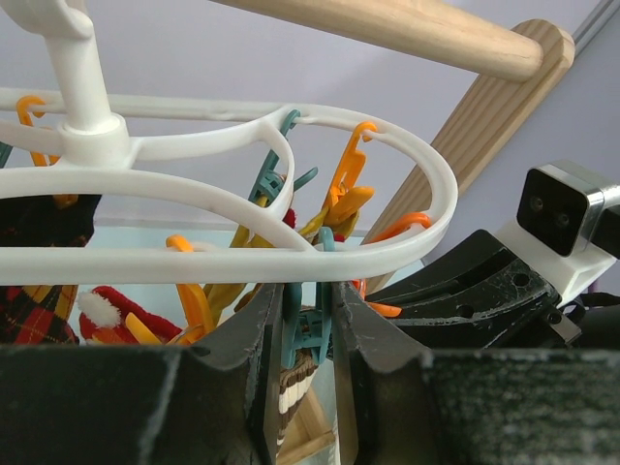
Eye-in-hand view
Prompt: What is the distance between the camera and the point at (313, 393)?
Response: 59.5cm

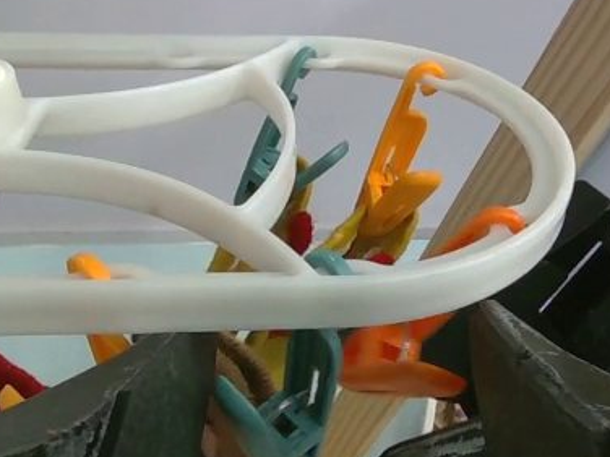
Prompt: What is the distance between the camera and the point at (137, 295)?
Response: 12.3cm

